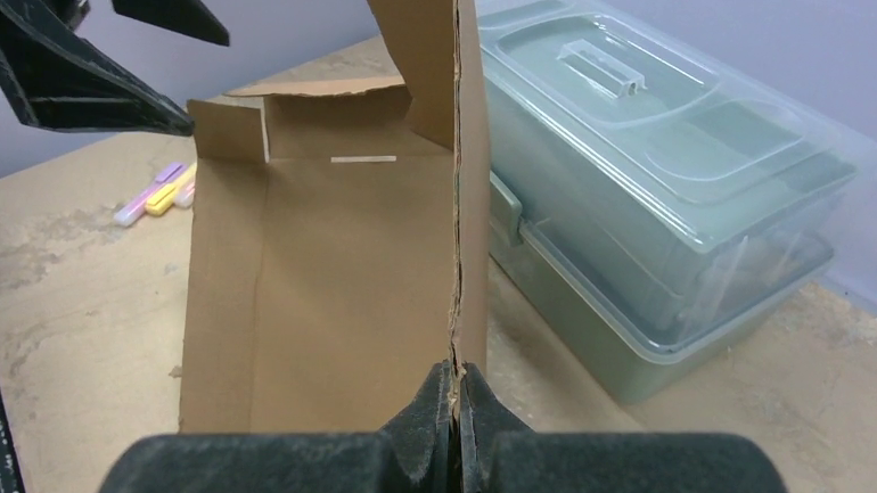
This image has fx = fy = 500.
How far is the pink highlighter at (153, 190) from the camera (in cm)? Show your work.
True size ~ 11.3 cm
Opposite edges: (119, 223), (182, 165)
Size in the image = sqrt((182 - 119)**2 + (223 - 165)**2) = 86 px
Distance from the camera = focal length * true size / size in the image = 500 * 11.3 / 86 = 65.7 cm
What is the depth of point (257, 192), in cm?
43.2
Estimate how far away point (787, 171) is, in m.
0.32
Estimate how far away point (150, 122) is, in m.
0.30
